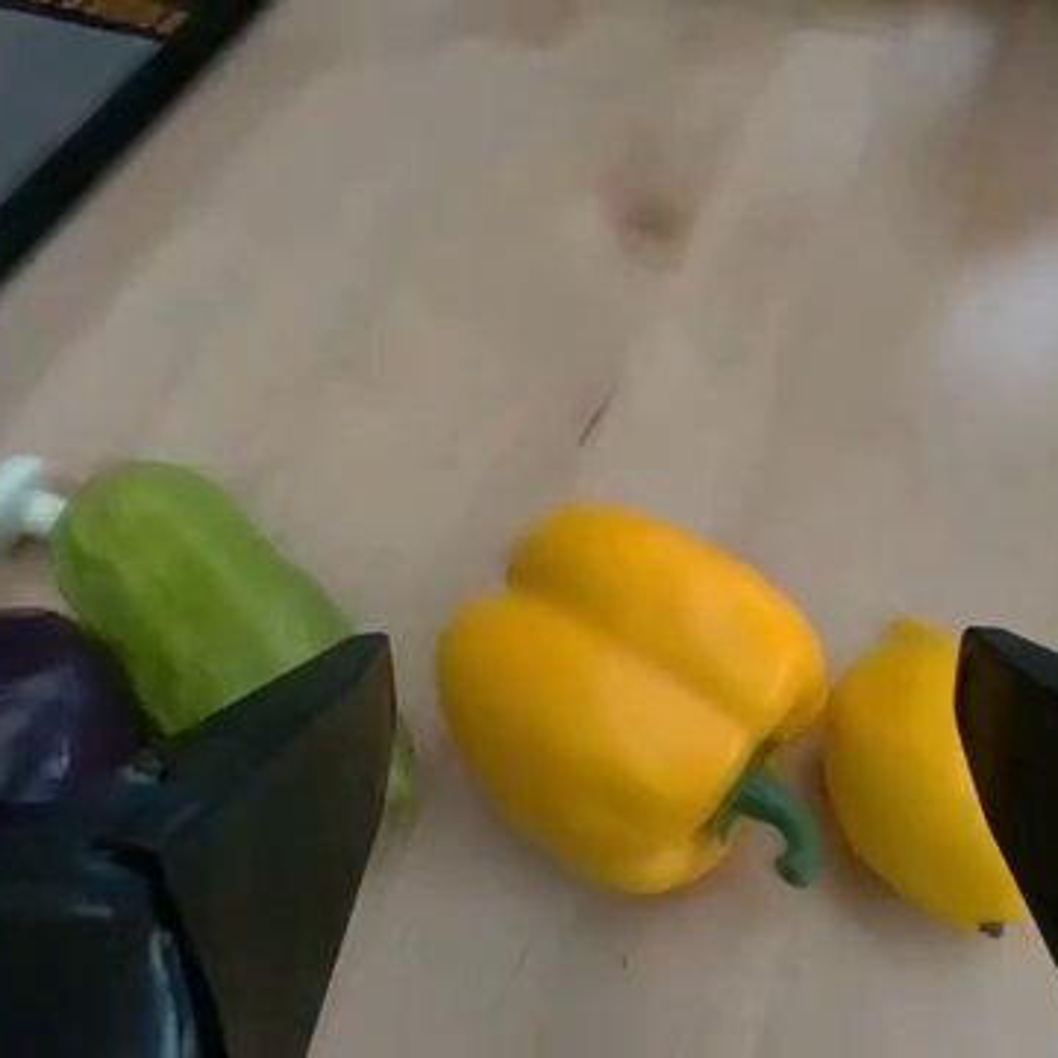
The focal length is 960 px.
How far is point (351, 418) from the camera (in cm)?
31.2
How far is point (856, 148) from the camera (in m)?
0.37
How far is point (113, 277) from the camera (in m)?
0.35
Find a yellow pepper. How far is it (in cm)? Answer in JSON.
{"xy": [630, 671], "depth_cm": 19.2}
